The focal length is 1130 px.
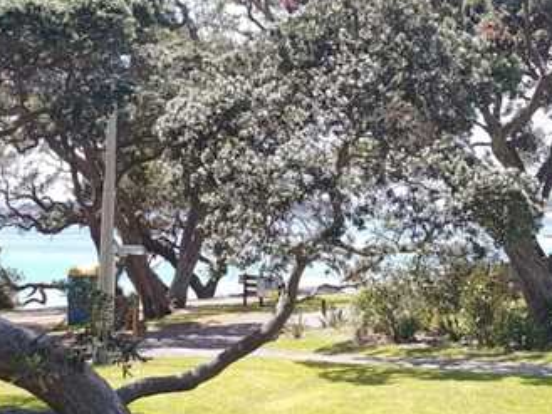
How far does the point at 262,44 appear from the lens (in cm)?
1494

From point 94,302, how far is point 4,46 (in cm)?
707

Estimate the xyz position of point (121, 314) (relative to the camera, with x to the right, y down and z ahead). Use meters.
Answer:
(-3.43, 2.38, 25.76)

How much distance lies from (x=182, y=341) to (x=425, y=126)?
14.5m

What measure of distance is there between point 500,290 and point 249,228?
17317 millimetres

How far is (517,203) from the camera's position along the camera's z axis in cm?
1547

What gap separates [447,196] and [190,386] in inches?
170

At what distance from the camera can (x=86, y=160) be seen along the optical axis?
33751 millimetres

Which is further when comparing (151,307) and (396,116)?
(151,307)

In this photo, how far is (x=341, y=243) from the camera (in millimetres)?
13294

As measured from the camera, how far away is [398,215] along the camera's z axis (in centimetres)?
1387

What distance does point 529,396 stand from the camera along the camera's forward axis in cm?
2033

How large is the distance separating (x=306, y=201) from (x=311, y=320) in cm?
2121

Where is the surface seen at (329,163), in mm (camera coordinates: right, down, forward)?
(632, -513, 13259)

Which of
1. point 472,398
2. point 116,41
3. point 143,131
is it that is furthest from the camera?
point 143,131

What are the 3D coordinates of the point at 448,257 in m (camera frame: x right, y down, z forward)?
(2.20, 0.64, 14.41)

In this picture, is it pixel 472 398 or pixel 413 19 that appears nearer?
pixel 413 19

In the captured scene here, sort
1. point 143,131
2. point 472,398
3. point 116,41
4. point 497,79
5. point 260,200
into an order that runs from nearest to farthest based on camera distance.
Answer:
1. point 260,200
2. point 116,41
3. point 472,398
4. point 497,79
5. point 143,131

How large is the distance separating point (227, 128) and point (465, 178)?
310cm

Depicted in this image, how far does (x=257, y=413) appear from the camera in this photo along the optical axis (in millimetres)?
19398

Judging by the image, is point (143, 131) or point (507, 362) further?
point (143, 131)

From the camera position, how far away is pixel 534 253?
1090 inches

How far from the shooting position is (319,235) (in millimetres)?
13064
